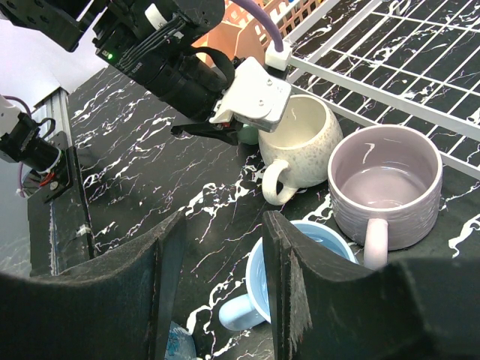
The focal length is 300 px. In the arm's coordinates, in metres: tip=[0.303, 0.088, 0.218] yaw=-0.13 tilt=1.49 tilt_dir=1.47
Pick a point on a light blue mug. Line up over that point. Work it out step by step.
Light blue mug: at (257, 277)
Where the gripper would land: (303, 300)
Offset right in the picture ≈ -0.024 m
Offset up in the picture ≈ 0.007 m
Picture right, in the arm's axes = (cos(yaw), sin(yaw)) = (cos(-0.13), sin(-0.13)) = (0.992, -0.130)
Picture up, in the arm's axes = (-sin(yaw), cos(yaw)) = (0.130, 0.992)
Move = offset right × picture right + offset up × picture up = -0.024 × (0.992, -0.130) + 0.007 × (0.130, 0.992) = (-0.023, 0.010) m
Goal = tip + move = (0.303, 0.088) + (-0.023, 0.010) = (0.280, 0.098) m
Distance to move = √((-0.023)² + 0.010²) = 0.025 m
Lined up to begin with (within 0.02 m)? 0.025 ≥ 0.02, so no
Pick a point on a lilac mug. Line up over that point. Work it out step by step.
Lilac mug: at (382, 181)
Where the gripper would land: (303, 300)
Offset right in the picture ≈ 0.107 m
Offset up in the picture ≈ 0.113 m
Picture right, in the arm's axes = (cos(yaw), sin(yaw)) = (cos(-0.13), sin(-0.13)) = (0.992, -0.130)
Picture up, in the arm's axes = (-sin(yaw), cos(yaw)) = (0.130, 0.992)
Move = offset right × picture right + offset up × picture up = 0.107 × (0.992, -0.130) + 0.113 × (0.130, 0.992) = (0.121, 0.098) m
Goal = tip + move = (0.303, 0.088) + (0.121, 0.098) = (0.424, 0.186) m
Distance to move = √(0.121² + 0.098²) = 0.156 m
Lined up to begin with (within 0.02 m)? 0.156 ≥ 0.02, so no
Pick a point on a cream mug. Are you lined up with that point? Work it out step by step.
Cream mug: at (296, 138)
Where the gripper would land: (303, 300)
Offset right in the picture ≈ 0.026 m (measured in the arm's xy plane; from this camera angle, the point appears left of the landing spot)
Offset up in the picture ≈ 0.173 m
Picture right, in the arm's axes = (cos(yaw), sin(yaw)) = (cos(-0.13), sin(-0.13)) = (0.992, -0.130)
Picture up, in the arm's axes = (-sin(yaw), cos(yaw)) = (0.130, 0.992)
Move = offset right × picture right + offset up × picture up = 0.026 × (0.992, -0.130) + 0.173 × (0.130, 0.992) = (0.048, 0.168) m
Goal = tip + move = (0.303, 0.088) + (0.048, 0.168) = (0.351, 0.256) m
Distance to move = √(0.048² + 0.168²) = 0.175 m
Lined up (within 0.02 m)? 0.175 ≥ 0.02, so no
